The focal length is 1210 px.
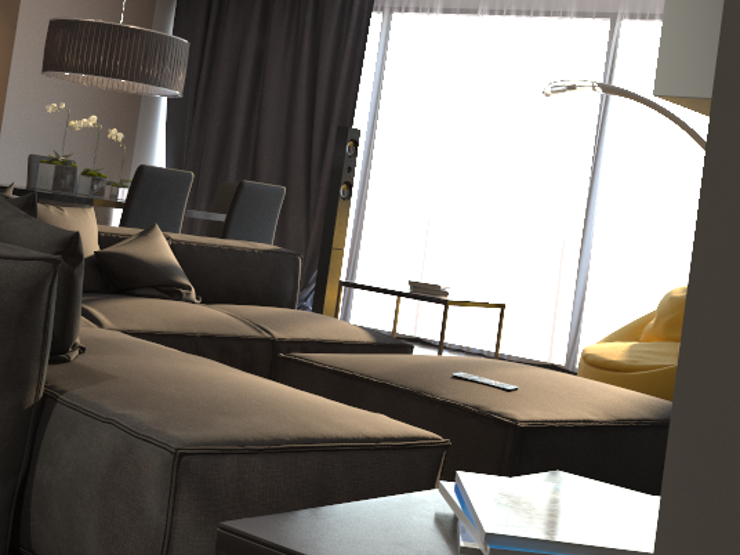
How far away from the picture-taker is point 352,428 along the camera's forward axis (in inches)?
104

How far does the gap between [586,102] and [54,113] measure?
4023mm

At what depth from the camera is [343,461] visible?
2558 millimetres

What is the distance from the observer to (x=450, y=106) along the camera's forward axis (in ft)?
29.0

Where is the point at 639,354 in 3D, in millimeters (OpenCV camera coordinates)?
(1225, 345, 5519)

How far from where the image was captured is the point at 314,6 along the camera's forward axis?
9332 mm

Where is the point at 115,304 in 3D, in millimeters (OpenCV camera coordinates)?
(-869, 88, 4207)

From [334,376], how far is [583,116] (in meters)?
5.02

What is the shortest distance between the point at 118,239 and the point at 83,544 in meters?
2.47

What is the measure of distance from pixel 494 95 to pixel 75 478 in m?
6.51

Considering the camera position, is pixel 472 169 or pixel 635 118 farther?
pixel 472 169

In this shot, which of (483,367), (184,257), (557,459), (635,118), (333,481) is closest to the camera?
(333,481)

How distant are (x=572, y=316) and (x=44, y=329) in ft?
19.7

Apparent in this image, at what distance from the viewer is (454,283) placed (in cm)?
882

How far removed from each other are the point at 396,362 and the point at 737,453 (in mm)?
3228

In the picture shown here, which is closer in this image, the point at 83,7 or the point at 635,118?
the point at 635,118

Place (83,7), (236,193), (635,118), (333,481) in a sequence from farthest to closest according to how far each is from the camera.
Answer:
(83,7), (635,118), (236,193), (333,481)

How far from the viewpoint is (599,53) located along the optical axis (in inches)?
324

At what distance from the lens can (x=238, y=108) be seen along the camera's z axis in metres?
9.60

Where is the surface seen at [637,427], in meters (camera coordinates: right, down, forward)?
(0.77, 0.43, 3.52)

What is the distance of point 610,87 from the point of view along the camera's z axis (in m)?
6.59

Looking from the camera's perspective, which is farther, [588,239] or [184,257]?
[588,239]

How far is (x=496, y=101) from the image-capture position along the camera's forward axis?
863cm
